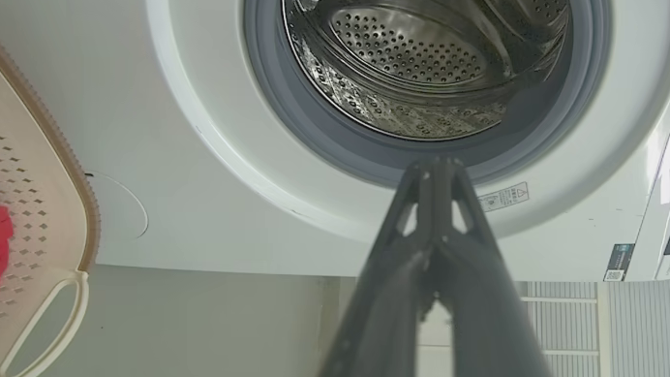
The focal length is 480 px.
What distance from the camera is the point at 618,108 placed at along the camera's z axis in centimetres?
42.3

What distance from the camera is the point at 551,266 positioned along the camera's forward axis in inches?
21.89

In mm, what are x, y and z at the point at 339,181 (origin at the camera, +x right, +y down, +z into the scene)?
(6, -8, 569)

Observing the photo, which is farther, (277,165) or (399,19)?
(399,19)

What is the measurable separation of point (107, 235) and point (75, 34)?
0.915 ft

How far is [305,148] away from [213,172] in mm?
107

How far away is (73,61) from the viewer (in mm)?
520

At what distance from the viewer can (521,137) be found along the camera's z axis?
48.0 centimetres

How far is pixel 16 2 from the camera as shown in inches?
19.35

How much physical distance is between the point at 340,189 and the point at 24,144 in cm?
30.3

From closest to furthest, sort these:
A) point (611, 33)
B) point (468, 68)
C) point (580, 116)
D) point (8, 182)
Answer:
point (611, 33), point (580, 116), point (8, 182), point (468, 68)

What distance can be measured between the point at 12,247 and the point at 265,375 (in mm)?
949

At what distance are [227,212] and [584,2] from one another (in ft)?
1.502

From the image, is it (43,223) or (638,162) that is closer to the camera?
(638,162)

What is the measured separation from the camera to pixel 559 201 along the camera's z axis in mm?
507

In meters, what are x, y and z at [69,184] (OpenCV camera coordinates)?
(-0.258, -0.006, 0.533)

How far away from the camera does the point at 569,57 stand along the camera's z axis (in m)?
0.411

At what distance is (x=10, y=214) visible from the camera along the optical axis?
55.3 centimetres

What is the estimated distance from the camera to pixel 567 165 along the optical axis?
481mm

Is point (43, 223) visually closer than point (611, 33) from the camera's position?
No

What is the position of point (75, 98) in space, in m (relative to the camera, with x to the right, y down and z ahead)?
(-0.265, -0.095, 0.550)

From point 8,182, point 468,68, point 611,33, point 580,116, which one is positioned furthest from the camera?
point 468,68

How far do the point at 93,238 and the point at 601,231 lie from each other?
21.49 inches
